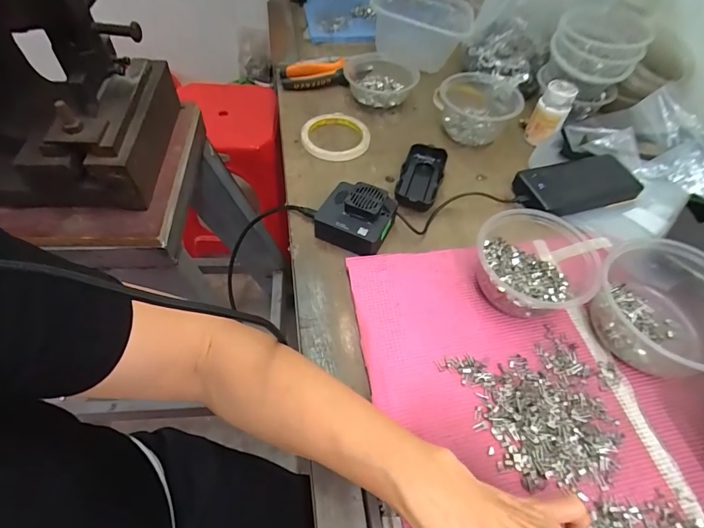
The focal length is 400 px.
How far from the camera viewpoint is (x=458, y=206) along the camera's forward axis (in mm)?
501

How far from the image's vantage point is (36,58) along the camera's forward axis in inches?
20.10

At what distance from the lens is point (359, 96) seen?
0.605 m

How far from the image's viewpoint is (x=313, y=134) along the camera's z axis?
1.897ft

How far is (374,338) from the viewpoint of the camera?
391mm

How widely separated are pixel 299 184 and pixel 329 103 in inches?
6.27

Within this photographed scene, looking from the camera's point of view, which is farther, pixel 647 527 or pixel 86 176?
pixel 86 176

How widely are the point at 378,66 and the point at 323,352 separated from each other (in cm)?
48.3

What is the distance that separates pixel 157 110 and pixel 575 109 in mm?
644

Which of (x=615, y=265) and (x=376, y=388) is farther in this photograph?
(x=615, y=265)

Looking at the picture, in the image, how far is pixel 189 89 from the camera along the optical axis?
101.9 centimetres

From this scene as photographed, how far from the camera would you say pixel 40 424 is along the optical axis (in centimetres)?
23.1

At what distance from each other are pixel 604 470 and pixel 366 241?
0.962 ft

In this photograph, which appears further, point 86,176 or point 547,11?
point 547,11

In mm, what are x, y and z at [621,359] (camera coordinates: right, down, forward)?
(253, 90, 374)

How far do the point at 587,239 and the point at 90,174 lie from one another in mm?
592

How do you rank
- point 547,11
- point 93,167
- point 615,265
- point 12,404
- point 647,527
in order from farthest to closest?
point 547,11
point 93,167
point 615,265
point 647,527
point 12,404

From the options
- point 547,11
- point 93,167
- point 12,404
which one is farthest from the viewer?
point 547,11

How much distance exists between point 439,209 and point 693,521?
36.1 centimetres

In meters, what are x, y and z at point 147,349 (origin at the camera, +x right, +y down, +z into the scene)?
(-0.132, 0.055, 0.258)

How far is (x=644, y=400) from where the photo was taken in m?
0.366

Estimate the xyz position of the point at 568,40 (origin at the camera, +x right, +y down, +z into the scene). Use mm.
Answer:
(302, -313, 558)

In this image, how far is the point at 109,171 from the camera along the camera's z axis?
18.63 inches
